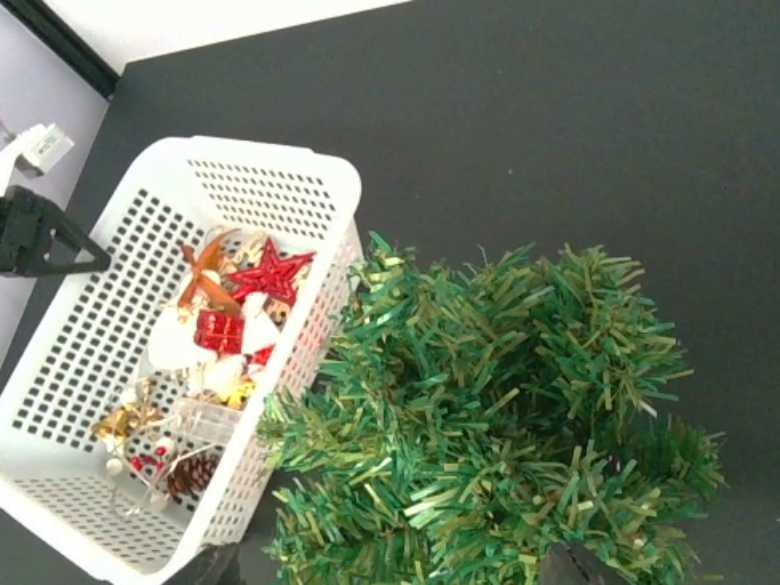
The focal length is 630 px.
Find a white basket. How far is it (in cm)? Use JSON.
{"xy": [39, 459], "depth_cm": 55.7}
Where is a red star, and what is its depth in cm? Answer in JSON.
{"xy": [274, 275], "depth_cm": 58.5}
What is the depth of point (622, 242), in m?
0.47
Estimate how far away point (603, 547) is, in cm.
16.7
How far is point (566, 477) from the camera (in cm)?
18.4
